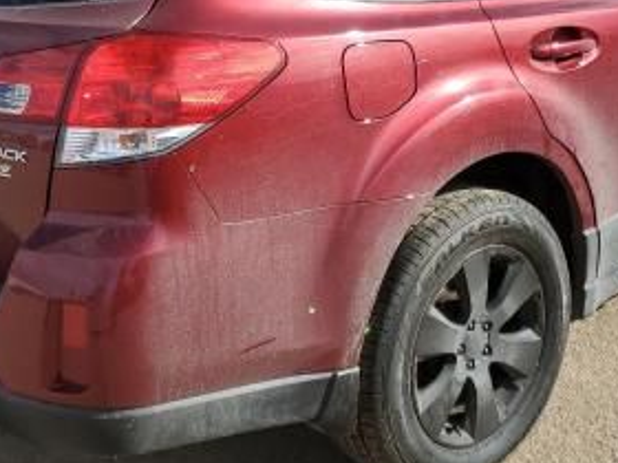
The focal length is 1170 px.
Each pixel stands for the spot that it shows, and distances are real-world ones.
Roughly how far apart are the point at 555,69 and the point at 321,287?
3.17 feet

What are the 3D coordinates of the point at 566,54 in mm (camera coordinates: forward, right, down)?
(3144, 704, -485)

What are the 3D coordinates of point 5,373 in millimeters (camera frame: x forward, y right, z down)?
(2544, -641, 299)

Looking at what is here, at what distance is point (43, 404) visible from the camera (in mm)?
2518

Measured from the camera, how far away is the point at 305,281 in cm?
264

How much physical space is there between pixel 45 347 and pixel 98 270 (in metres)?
0.21

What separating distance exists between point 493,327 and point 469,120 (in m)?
0.61

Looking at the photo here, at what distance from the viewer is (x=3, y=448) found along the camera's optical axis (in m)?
3.49

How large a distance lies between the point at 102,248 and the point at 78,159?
0.19m

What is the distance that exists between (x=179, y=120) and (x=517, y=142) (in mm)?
1000

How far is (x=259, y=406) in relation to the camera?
106 inches

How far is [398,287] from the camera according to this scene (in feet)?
9.21

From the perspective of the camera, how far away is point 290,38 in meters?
2.55

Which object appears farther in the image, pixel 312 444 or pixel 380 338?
pixel 312 444

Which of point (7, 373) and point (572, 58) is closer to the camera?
point (7, 373)

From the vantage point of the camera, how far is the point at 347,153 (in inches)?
104

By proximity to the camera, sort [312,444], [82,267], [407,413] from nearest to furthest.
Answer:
[82,267], [407,413], [312,444]

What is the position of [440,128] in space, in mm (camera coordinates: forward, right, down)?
(2796, 316, -247)

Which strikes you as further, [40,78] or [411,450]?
[411,450]

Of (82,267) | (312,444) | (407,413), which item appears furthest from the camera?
(312,444)

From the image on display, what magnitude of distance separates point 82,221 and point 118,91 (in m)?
0.28

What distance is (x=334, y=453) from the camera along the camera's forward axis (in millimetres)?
3438

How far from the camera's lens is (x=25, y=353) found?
8.19 ft
